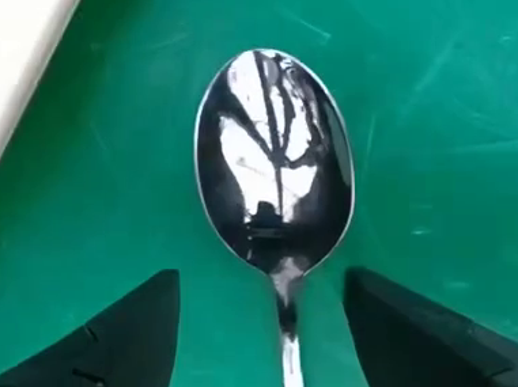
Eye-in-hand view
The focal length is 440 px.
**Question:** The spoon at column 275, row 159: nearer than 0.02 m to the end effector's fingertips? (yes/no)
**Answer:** No

